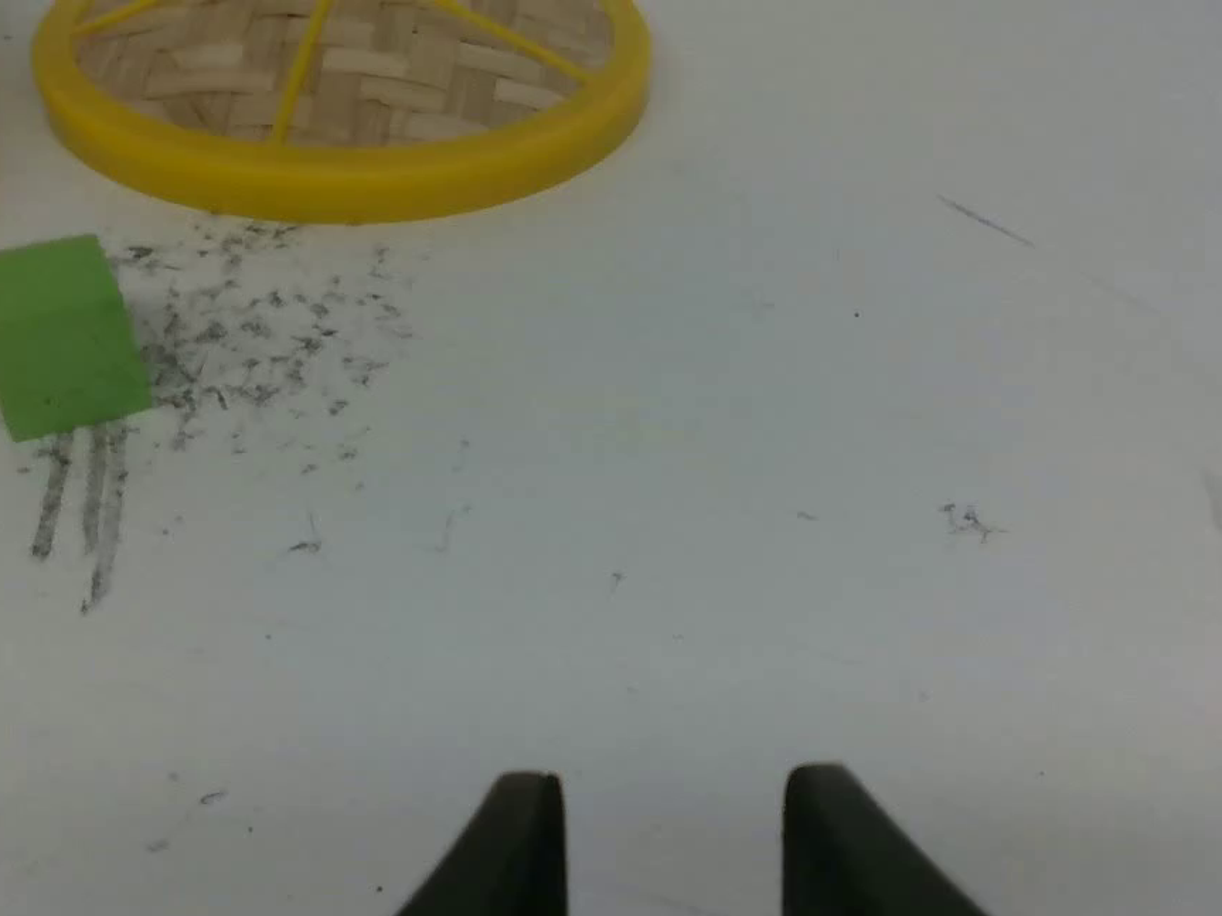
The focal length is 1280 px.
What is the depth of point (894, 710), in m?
0.275
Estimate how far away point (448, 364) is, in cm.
35.6
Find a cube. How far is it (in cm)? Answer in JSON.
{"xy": [43, 295], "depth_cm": 31.2}
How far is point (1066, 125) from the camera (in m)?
0.479
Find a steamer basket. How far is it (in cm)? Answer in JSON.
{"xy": [332, 111], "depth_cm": 41.2}
